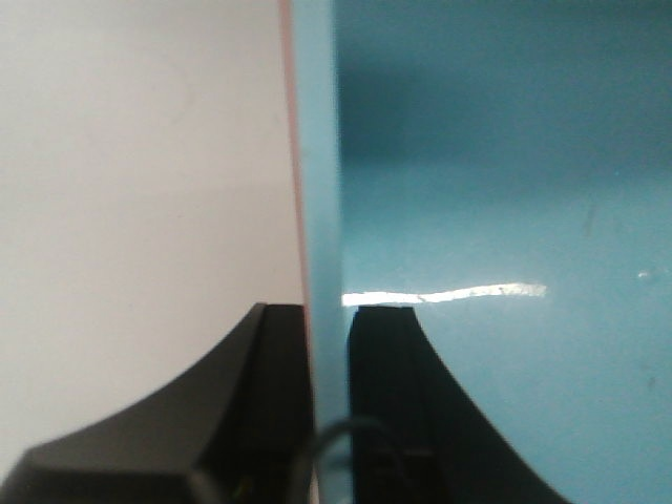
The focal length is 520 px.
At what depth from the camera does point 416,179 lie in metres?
0.198

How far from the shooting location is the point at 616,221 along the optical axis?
198 millimetres

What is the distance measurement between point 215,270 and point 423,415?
0.698ft

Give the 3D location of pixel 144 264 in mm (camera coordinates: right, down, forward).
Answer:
(-93, 19, 269)

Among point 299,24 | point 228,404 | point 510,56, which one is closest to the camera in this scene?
point 228,404

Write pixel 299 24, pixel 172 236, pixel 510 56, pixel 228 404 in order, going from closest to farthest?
1. pixel 228 404
2. pixel 299 24
3. pixel 510 56
4. pixel 172 236

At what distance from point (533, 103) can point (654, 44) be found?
0.051 meters

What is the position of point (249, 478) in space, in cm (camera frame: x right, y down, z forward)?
(-1.0, 3.4, 7.0)

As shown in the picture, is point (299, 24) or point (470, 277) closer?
point (299, 24)

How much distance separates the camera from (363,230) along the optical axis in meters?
0.203

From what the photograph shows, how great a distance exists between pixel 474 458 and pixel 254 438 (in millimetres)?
30

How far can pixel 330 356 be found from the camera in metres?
0.073

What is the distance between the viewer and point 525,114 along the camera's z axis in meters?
0.191

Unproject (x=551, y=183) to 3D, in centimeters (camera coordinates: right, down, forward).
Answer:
(8.5, -1.7, 19.4)

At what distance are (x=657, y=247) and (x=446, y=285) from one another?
0.268ft

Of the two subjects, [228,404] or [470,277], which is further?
[470,277]

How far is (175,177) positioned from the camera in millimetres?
278

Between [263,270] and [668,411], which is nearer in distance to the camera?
[668,411]

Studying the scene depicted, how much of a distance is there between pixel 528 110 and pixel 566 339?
0.285 feet

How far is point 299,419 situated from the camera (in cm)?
7.7

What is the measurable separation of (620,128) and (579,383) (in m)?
0.097

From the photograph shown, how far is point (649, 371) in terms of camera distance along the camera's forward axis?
0.645 feet

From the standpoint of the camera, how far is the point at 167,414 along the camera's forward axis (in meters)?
0.070
